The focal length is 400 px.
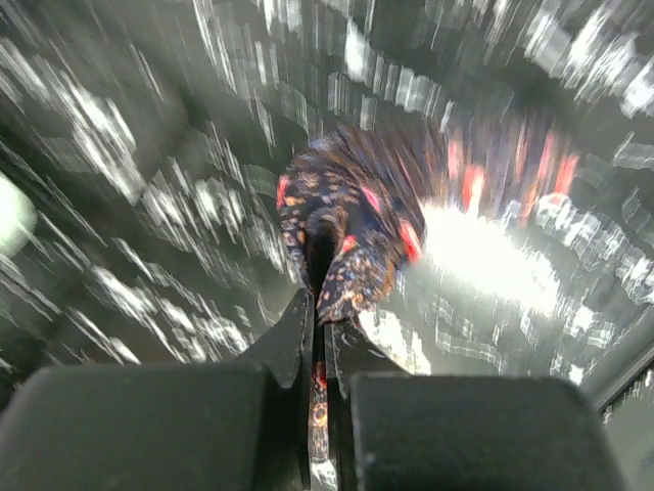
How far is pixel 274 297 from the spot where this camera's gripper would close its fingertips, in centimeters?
25.0

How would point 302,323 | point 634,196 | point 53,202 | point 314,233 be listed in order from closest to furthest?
point 302,323, point 314,233, point 634,196, point 53,202

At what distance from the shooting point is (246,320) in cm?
39.8

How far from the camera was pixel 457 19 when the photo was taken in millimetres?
344

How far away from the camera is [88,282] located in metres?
0.406

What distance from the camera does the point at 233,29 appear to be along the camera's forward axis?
360 millimetres

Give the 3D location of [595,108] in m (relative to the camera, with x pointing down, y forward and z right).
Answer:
(-0.123, 0.345, 0.234)

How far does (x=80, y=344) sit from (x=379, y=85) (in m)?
0.399

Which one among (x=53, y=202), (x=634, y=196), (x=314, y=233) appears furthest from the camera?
(x=53, y=202)

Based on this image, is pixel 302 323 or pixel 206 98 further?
pixel 206 98

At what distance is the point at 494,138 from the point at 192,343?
0.351 metres

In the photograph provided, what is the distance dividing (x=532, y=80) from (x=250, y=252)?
299mm

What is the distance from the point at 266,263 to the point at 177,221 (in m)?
0.097

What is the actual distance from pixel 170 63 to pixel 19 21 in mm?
150

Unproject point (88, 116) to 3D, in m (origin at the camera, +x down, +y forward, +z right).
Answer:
(-0.129, 0.382, -0.232)

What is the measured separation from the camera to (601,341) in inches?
14.69

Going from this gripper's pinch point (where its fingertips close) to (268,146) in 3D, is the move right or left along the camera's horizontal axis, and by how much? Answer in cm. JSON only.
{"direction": "left", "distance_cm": 5.4}

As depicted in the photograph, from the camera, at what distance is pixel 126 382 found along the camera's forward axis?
33 millimetres

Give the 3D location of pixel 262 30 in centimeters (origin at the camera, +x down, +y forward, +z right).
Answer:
(-19.8, 35.8, -6.0)

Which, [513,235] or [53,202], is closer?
[513,235]

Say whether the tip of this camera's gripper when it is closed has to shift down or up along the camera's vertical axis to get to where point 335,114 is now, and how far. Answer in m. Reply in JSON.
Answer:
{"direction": "up", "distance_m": 0.143}

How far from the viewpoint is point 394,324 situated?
386 millimetres

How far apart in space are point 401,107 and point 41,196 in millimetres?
364

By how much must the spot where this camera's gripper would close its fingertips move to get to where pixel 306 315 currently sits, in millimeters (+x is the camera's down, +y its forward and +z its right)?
(0, -34, -5)

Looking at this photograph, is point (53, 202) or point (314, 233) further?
point (53, 202)

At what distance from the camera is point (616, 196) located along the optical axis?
35.4cm

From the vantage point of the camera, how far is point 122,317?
1.339 feet
